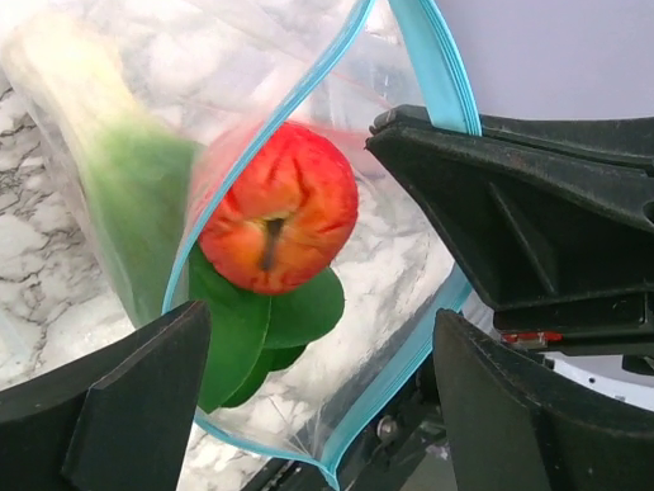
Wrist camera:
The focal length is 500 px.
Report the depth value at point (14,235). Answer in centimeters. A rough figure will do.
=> 31 centimeters
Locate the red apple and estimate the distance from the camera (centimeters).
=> (278,208), 18 centimeters
